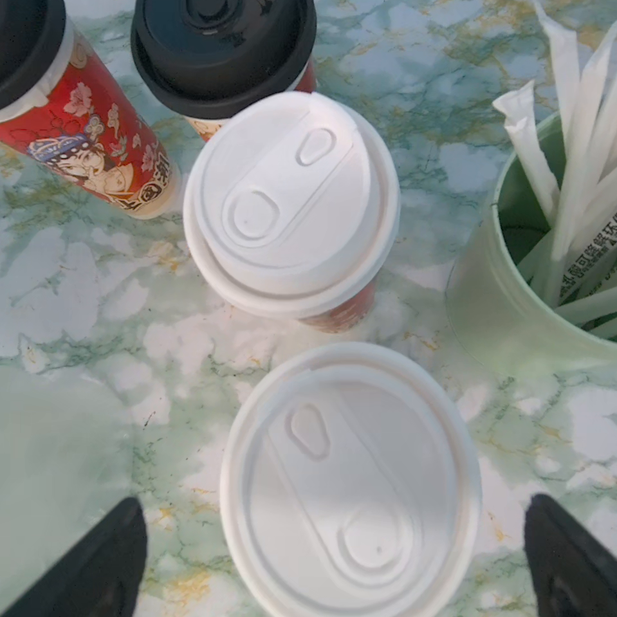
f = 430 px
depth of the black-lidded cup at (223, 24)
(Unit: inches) 7.5
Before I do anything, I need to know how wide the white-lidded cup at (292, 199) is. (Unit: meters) 0.087
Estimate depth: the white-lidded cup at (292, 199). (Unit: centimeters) 16.6
